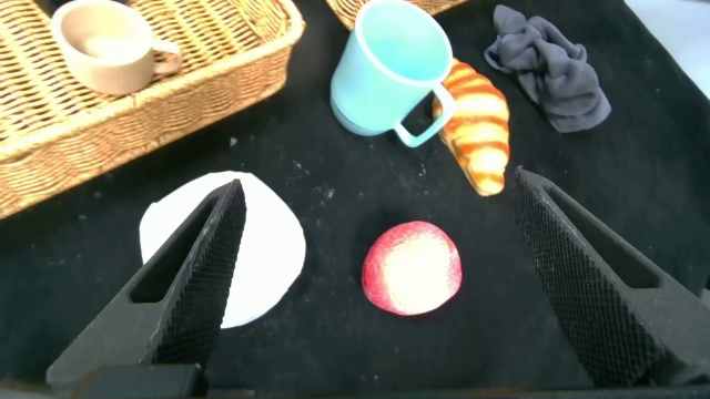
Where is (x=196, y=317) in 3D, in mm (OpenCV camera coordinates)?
(-35, 28, 83)

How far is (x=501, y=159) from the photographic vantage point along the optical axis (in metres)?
0.34

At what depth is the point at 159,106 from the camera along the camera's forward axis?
0.752 ft

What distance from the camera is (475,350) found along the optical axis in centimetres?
29.7

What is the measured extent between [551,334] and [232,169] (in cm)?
31.9

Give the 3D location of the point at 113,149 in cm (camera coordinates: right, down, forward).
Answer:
(-15.5, -3.3, 23.6)

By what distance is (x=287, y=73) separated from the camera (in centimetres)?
32.9

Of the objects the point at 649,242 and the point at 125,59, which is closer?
the point at 125,59

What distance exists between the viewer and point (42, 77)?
0.25 m

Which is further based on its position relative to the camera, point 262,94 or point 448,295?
point 262,94

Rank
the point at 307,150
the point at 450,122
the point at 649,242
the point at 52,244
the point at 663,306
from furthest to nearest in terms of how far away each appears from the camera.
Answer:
the point at 649,242
the point at 450,122
the point at 307,150
the point at 52,244
the point at 663,306

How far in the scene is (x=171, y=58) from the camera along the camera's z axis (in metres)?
0.29

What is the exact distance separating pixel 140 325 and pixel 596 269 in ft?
0.32

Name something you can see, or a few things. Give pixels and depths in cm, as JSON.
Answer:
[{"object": "peach", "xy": [413, 267], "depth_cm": 24.1}]

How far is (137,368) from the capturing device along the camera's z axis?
0.06m

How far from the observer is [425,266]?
0.24 metres

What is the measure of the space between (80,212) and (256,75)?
15.7 centimetres

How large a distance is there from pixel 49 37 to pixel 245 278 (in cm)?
23.5
